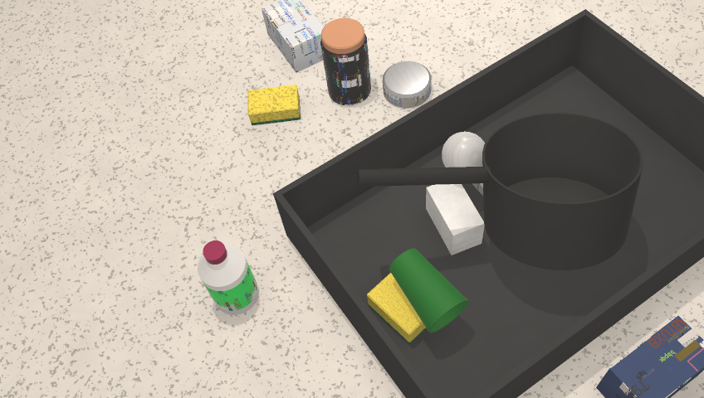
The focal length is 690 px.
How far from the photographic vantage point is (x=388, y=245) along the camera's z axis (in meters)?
1.055

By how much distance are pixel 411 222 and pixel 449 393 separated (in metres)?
0.272

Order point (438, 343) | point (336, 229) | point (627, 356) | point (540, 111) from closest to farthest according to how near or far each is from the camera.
point (627, 356), point (438, 343), point (336, 229), point (540, 111)

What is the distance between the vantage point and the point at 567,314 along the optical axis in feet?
3.187

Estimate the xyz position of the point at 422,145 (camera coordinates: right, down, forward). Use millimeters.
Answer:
(113, -86, 1112)

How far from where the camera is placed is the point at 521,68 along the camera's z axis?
1125 millimetres

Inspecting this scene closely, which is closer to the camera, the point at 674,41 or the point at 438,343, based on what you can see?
the point at 438,343

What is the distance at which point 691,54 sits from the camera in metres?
1.216

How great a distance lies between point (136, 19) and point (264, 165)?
472 millimetres

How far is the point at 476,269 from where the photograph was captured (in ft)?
3.347

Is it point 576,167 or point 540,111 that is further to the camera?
point 540,111

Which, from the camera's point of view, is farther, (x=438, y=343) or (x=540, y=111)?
(x=540, y=111)

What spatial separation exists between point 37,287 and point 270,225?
37.1 centimetres

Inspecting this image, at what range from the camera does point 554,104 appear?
3.857 ft

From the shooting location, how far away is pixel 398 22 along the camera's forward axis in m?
1.317

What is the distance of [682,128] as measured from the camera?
3.510 ft

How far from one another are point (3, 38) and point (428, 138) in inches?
35.28

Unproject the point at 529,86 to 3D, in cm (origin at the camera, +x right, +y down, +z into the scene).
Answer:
(30.5, -19.3, 118.4)

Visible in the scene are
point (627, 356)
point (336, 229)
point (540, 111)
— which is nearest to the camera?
point (627, 356)

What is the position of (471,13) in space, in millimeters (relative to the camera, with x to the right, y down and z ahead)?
(227, -354, 1315)

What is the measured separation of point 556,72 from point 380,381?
0.627 metres

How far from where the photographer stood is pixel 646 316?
964 millimetres

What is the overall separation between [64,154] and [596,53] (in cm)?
92.9
